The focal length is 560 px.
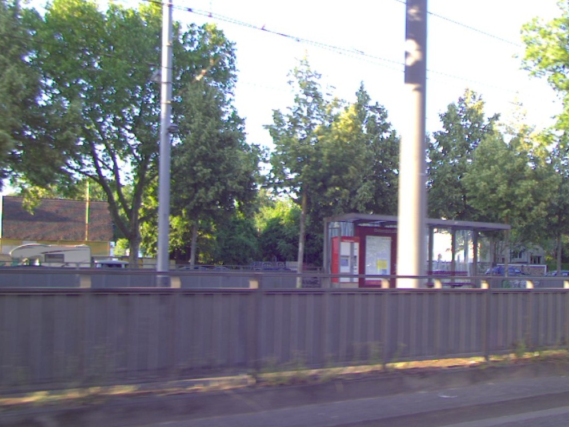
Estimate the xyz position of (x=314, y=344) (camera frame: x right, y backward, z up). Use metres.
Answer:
(0.29, -5.21, -1.18)

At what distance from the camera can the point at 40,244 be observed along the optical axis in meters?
42.8

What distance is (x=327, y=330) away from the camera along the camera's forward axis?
17.4 feet

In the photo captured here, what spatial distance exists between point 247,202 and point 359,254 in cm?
1122

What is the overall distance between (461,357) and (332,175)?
11.8 metres

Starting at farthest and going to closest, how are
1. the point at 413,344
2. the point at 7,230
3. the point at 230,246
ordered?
1. the point at 230,246
2. the point at 7,230
3. the point at 413,344

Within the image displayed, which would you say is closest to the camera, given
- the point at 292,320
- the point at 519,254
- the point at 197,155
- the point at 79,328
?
the point at 79,328

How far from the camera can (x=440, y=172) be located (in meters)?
35.6

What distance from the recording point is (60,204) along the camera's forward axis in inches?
2002

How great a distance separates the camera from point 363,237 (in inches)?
796

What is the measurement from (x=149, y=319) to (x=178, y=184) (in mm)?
24946

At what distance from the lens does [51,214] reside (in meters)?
49.8

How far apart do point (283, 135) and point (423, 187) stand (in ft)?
38.0

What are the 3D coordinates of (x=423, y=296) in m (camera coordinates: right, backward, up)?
(1.47, -5.86, -0.85)

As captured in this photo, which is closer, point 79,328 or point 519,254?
point 79,328

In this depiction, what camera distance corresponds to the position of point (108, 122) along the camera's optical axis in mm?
35229

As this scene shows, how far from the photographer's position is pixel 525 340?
6453 mm

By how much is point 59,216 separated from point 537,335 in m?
48.7

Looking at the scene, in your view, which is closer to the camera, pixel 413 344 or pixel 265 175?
pixel 413 344

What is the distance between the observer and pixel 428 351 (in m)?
5.82

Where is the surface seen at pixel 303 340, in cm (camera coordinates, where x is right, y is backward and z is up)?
(18, -521, -114)

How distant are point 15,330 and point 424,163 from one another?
450cm

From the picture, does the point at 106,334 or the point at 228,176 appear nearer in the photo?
the point at 106,334
